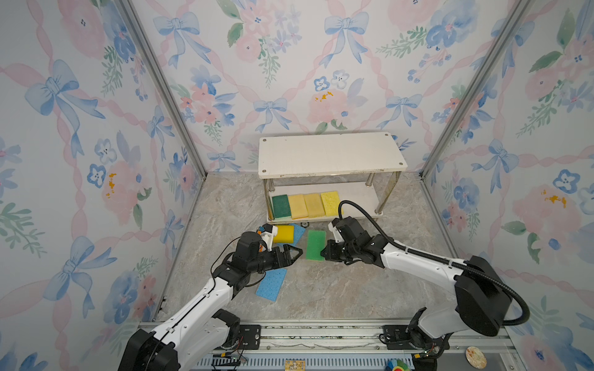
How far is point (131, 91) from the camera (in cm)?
75.9
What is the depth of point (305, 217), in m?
0.980
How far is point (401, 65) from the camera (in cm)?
85.4
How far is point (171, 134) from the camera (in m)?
0.985
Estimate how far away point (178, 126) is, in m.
1.002
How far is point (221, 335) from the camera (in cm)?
61.4
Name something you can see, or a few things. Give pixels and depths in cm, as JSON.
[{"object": "dark green scouring sponge", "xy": [280, 204], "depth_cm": 99.9}, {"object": "yellow sponge", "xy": [315, 208], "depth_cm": 99.0}, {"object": "yellow sponge", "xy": [299, 209], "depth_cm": 98.4}, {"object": "aluminium base rail", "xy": [299, 347], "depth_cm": 74.3}, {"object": "round wooden disc", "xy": [475, 357], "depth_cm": 71.8}]
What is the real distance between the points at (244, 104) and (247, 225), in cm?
52.2
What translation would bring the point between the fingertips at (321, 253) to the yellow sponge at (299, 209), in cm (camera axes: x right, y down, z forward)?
-8.3, -15.5, 13.5
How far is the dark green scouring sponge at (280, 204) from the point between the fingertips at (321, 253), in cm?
28.3
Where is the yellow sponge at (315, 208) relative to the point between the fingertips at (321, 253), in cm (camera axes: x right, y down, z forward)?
-1.5, -15.8, 14.0
